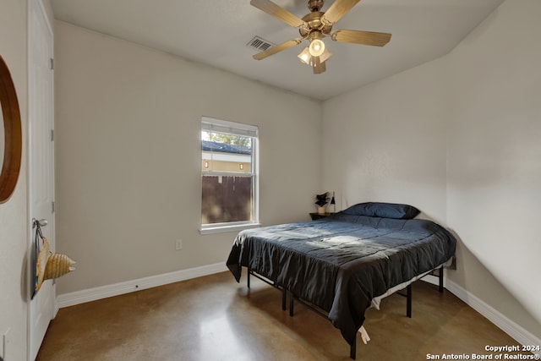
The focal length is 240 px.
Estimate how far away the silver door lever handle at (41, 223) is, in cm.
161.9
